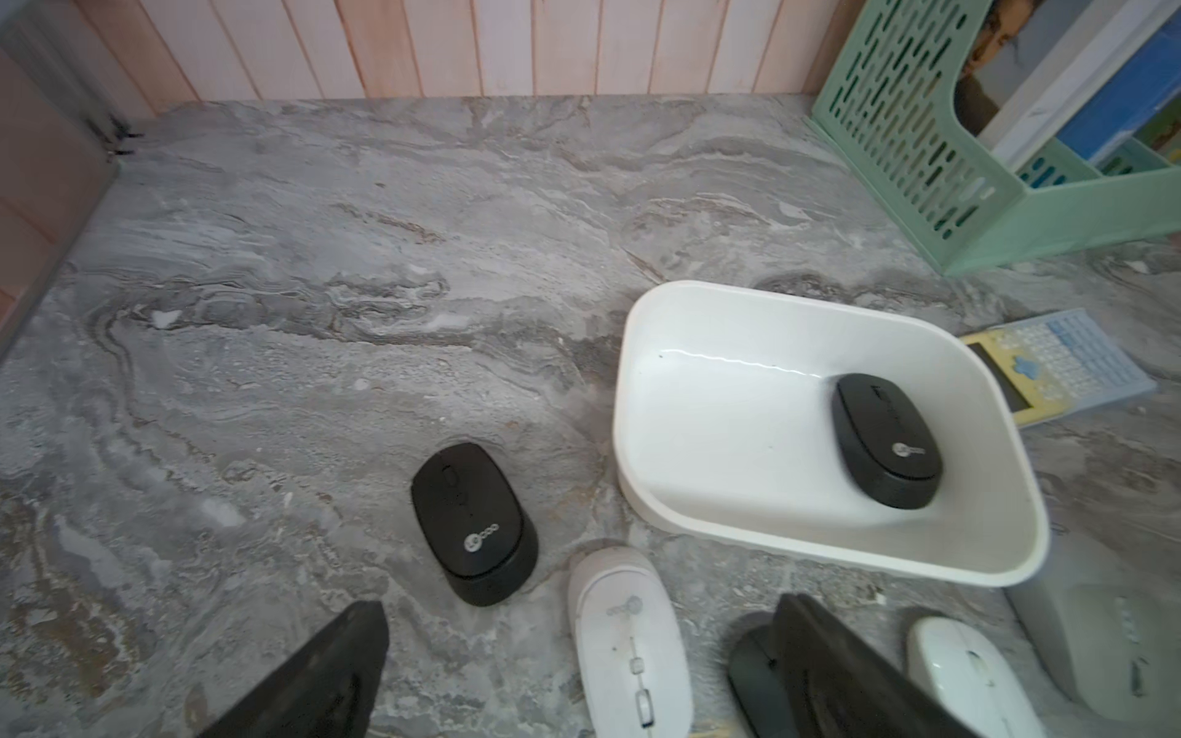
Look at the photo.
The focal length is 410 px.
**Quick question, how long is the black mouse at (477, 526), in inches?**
3.7

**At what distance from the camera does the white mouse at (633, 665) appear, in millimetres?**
208

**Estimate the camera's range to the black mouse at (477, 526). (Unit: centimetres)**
23.7

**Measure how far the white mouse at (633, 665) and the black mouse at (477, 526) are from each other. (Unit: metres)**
0.106

